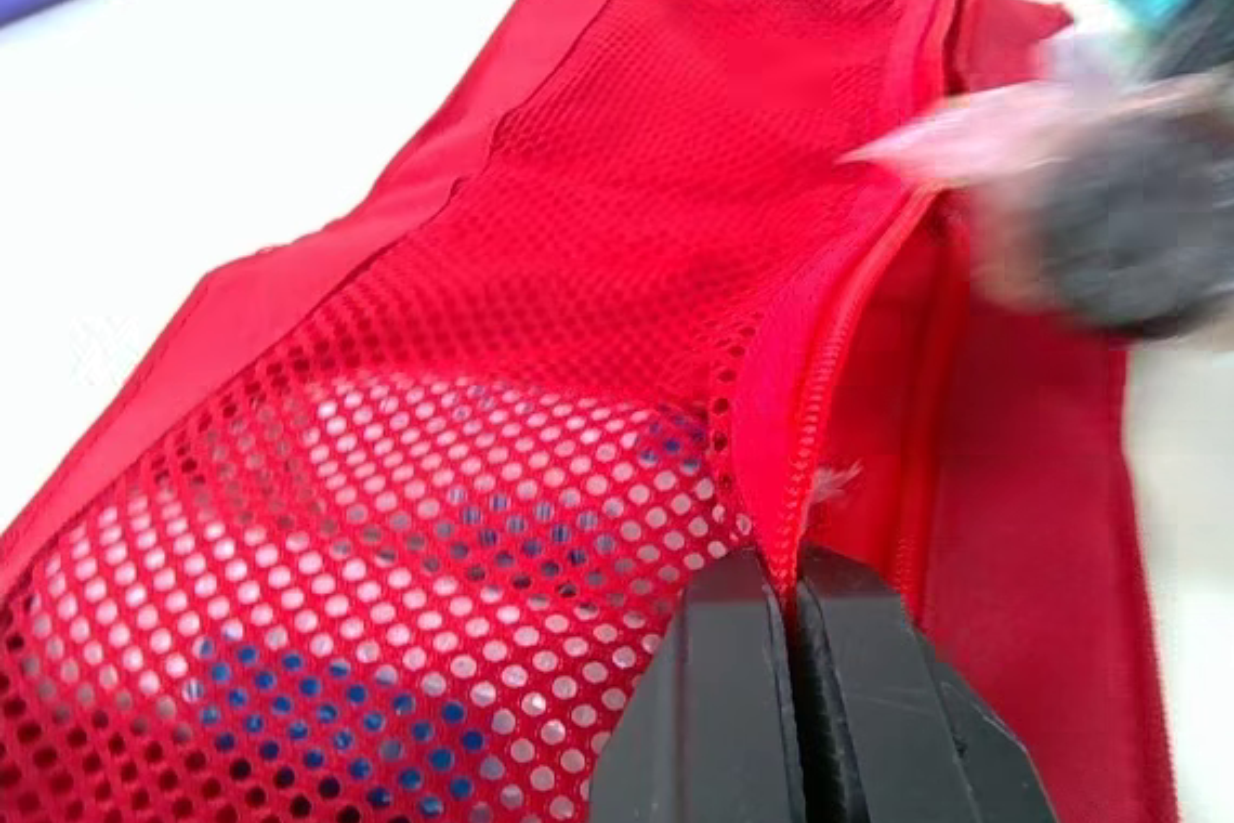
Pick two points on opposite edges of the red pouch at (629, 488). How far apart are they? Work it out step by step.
Physical span ≈ 17.6 cm
Opposite edges: (44, 488), (1129, 488)
Span in pixels = 1129 - 44 = 1085 px
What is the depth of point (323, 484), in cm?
12.1
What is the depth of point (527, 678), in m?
0.102
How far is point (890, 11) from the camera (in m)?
0.245
